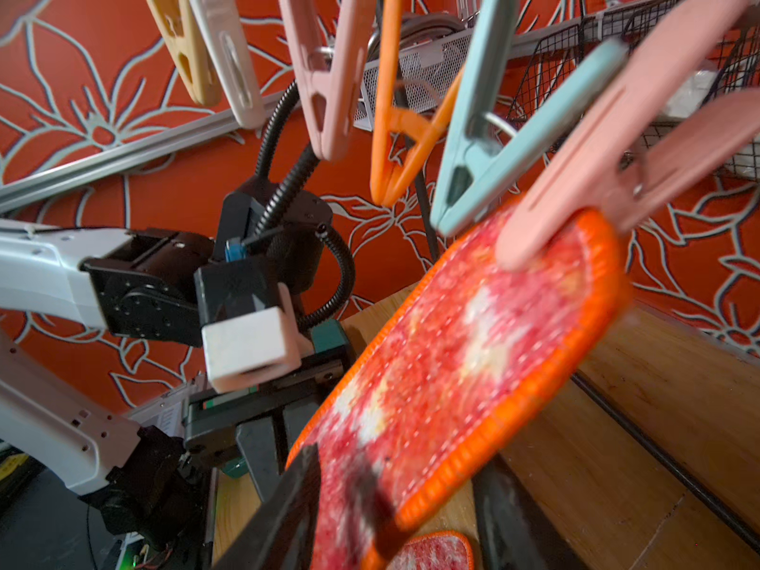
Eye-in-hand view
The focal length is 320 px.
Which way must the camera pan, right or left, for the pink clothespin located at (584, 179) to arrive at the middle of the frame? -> right
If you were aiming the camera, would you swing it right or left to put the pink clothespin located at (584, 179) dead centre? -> right
